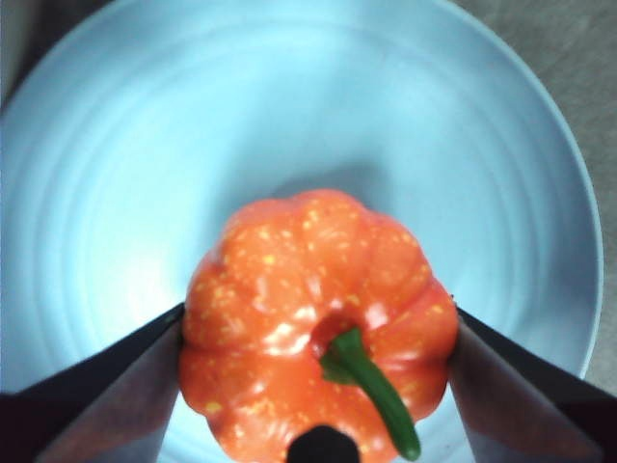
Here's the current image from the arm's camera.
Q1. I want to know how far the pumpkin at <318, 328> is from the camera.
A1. Around 3.9 inches.

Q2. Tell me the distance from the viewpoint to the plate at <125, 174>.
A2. Around 6.0 inches.

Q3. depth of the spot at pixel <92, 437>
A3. Around 3.1 inches.

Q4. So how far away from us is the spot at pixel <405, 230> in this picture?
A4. Around 4.7 inches.

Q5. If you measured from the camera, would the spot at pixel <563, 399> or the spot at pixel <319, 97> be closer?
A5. The spot at pixel <563, 399>.

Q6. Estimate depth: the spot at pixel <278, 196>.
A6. Around 6.2 inches.

